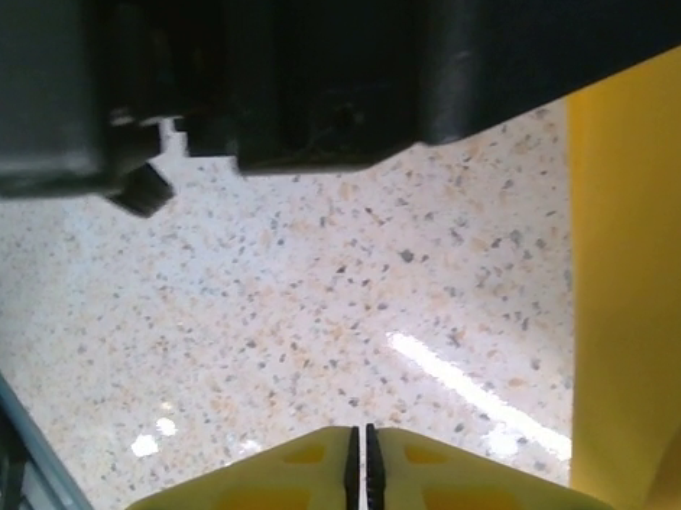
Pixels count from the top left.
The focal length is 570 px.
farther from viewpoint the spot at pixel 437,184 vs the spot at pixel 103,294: spot at pixel 103,294
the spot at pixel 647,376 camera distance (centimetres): 11
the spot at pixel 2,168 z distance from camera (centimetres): 4
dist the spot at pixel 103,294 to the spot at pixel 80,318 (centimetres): 3
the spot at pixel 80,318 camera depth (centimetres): 27
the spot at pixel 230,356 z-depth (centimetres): 20
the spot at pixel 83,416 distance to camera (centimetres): 28
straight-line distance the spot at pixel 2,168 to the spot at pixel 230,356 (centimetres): 16
